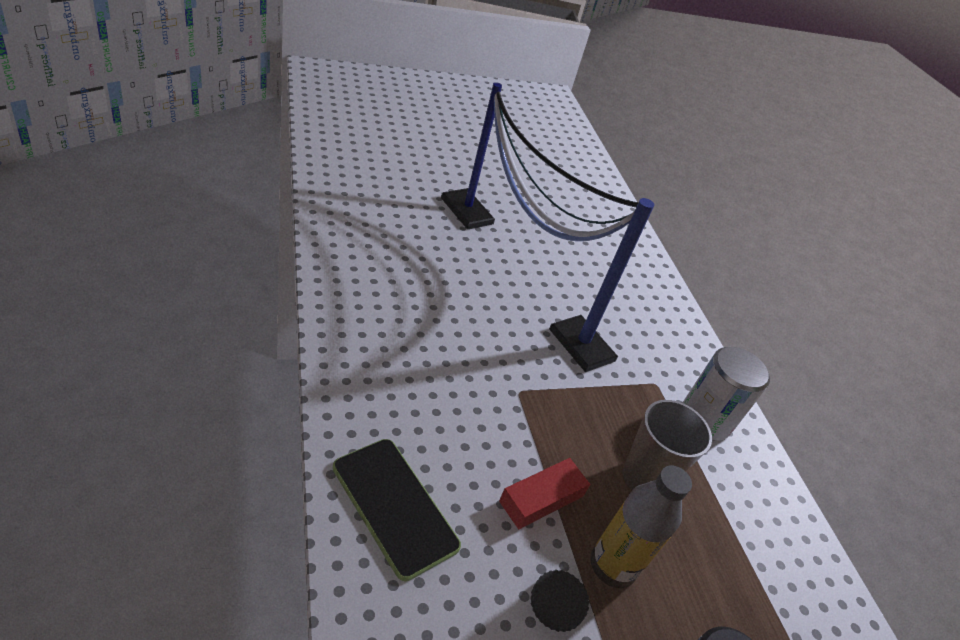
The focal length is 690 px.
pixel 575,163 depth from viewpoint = 136 centimetres
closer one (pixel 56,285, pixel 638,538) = pixel 638,538
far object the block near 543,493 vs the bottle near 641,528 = the block
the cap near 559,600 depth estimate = 70 centimetres
